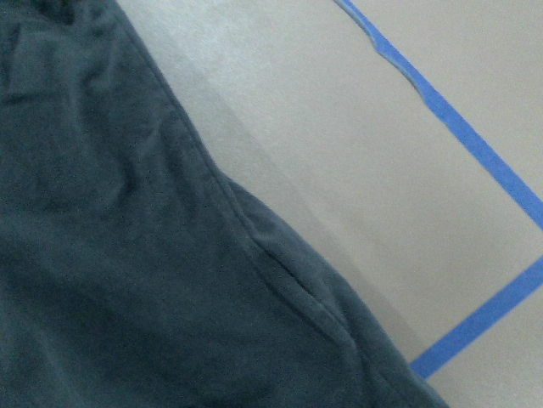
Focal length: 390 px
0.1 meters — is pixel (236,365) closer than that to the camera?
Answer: no
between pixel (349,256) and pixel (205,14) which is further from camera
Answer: Of pixel (349,256) and pixel (205,14), the more remote from the camera is pixel (205,14).
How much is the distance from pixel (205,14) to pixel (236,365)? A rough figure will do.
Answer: The distance of pixel (205,14) from pixel (236,365) is about 0.20 meters.
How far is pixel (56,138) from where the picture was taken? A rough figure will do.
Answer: The distance from the camera to pixel (56,138) comes out to 0.22 meters.
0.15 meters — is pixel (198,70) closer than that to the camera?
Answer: no
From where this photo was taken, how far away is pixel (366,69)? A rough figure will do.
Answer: The distance from the camera to pixel (366,69) is 0.22 meters.
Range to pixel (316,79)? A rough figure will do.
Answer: The camera depth at pixel (316,79) is 0.22 meters.
